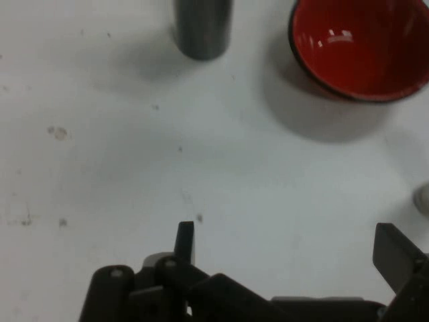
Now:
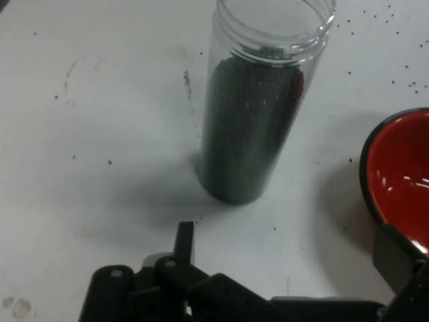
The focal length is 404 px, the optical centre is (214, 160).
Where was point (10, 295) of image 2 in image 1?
[51, 125]
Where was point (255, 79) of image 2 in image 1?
out of view
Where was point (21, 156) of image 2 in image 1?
[42, 33]
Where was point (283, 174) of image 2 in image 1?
[242, 36]
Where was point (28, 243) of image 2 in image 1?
[57, 93]
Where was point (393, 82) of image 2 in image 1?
out of view
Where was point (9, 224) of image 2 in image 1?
[42, 81]
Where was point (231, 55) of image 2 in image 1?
out of view
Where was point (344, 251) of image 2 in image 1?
[283, 89]
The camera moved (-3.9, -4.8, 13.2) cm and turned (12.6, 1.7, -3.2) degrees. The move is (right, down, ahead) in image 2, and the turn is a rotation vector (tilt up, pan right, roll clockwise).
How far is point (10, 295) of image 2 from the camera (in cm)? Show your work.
Same point in image 1: (51, 125)
Lens distortion: small
With the camera's turn undone = (51, 125) rotated by (-12.6, -1.7, 3.2) degrees = (36, 205)
Disparity in y = 205 − 295 = -90 px
Pixels from centre = 205 − 160 = 45 px
Depth = (focal length × move down − pixels from centre × move ahead) ÷ disparity = (404 × (-4.8) − 45 × 13.2) ÷ (-90) = (-1939.2 − 594) ÷ (-90) = -2533.2 ÷ (-90) = 28.1 cm
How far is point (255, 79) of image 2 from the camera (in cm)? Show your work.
Same point in image 1: out of view, so can't triangulate
Estimated depth ≈ 22.0 cm
